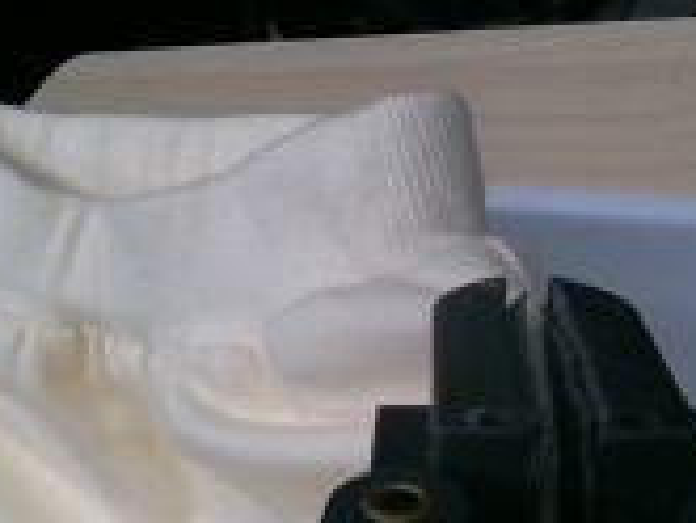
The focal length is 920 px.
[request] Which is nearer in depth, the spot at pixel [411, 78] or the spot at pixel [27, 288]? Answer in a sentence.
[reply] That would be the spot at pixel [27, 288].
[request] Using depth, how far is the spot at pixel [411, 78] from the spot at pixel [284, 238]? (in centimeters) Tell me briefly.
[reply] About 23.4 centimetres.
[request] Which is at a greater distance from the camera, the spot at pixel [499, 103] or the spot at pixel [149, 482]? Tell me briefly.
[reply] Probably the spot at pixel [499, 103].
